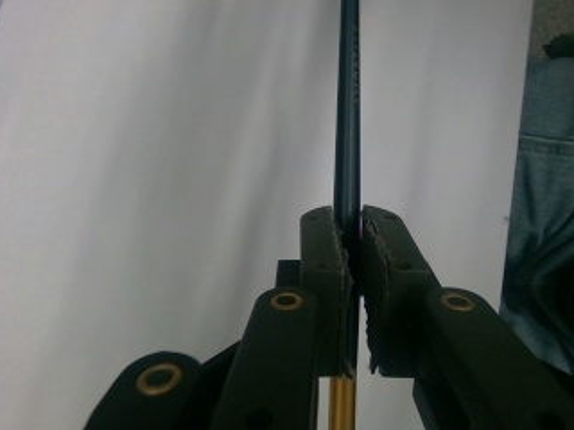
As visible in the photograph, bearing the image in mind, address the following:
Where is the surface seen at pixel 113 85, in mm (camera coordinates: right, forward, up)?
(-92, 215, 70)

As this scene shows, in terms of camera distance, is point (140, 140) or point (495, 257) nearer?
point (495, 257)

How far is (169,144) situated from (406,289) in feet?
0.552

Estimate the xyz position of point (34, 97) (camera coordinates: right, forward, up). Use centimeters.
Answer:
(-13.4, 21.6, 6.3)

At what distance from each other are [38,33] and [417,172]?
8.64 inches

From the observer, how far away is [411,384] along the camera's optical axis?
178 mm

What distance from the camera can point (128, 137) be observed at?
20.9 centimetres

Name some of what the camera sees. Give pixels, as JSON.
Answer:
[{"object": "dark blue pencil", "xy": [347, 106]}]

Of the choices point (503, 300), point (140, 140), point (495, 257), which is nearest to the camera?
point (495, 257)

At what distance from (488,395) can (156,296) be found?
172 mm

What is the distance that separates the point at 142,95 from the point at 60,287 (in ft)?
0.347

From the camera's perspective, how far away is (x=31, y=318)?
196 mm

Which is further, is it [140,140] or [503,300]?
[503,300]

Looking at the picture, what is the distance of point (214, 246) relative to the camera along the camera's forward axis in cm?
19.7

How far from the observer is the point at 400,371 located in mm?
75

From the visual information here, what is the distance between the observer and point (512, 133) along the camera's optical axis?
197 millimetres

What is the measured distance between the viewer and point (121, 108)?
0.696 ft

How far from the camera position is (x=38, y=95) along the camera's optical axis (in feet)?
0.709
